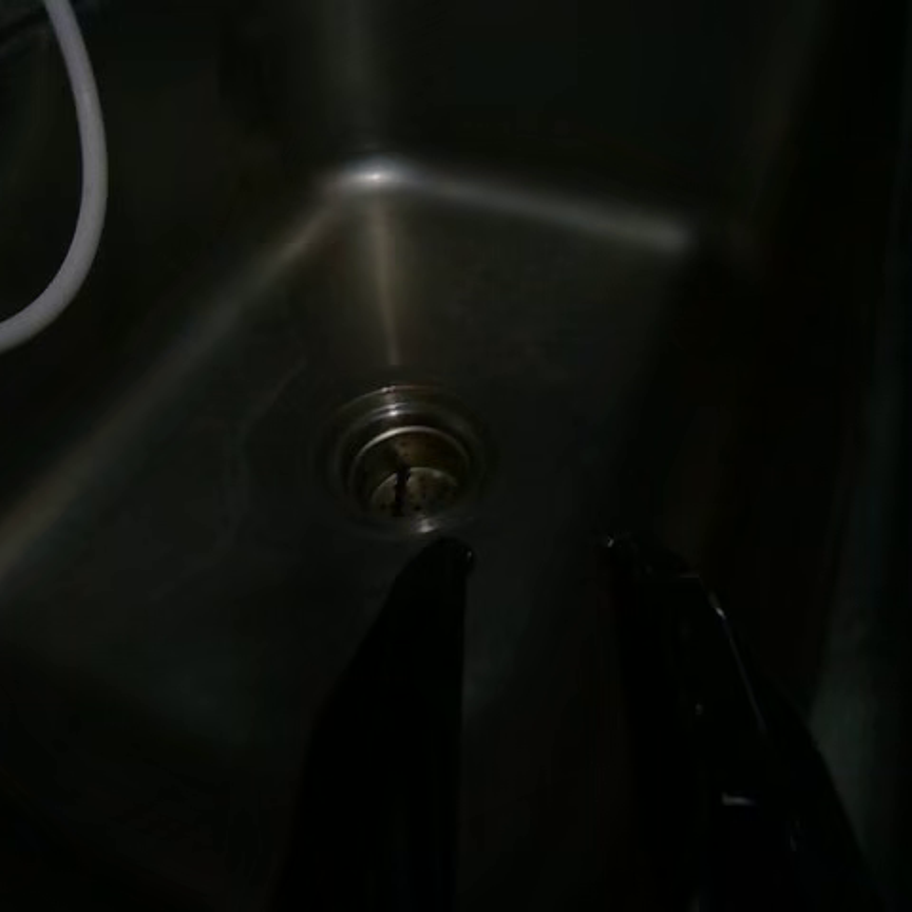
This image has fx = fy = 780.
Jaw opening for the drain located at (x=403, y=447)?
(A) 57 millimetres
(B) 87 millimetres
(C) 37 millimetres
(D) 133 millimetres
B
